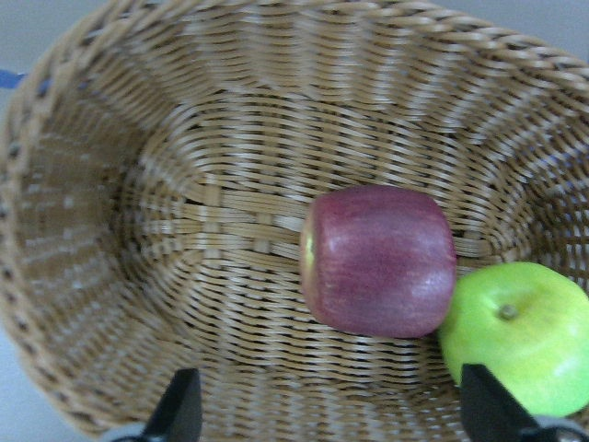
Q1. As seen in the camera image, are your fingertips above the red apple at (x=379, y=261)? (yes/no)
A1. No

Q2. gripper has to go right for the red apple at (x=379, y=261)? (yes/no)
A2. Yes

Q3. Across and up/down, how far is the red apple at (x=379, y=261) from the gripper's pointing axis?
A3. Right 0.027 meters and up 0.033 meters

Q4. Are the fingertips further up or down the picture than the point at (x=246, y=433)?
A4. Up

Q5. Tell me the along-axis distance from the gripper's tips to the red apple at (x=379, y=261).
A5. 0.046 meters

